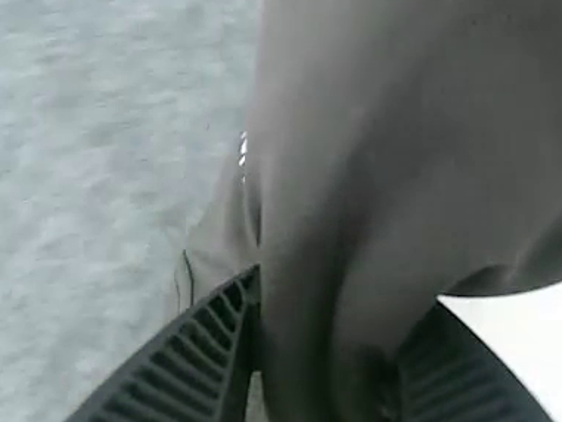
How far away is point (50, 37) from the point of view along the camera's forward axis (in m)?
0.36

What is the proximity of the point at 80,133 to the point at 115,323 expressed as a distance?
9.6 cm

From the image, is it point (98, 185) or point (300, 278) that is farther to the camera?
point (98, 185)

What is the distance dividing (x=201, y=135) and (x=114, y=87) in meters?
0.05

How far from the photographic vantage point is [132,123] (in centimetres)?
34.1

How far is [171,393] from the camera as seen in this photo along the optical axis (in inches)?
3.93

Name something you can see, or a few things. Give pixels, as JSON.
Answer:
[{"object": "bunched olive shirt", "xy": [469, 90]}]

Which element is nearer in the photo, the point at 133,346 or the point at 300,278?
the point at 300,278

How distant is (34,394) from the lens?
0.34 metres

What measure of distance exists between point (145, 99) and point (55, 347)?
0.413 ft

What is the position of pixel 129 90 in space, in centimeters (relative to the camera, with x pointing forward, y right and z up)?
(34.3, -7.5, 6.0)

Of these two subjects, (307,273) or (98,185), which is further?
(98,185)

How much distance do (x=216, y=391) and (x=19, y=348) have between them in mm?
266

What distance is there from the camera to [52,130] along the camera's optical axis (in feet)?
1.15

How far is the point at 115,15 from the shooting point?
35.0 centimetres

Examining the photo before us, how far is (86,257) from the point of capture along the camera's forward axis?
0.34 m

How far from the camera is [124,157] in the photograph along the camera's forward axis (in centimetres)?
33.9

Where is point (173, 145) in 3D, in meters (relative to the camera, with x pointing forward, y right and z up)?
(0.335, -0.052, 0.032)
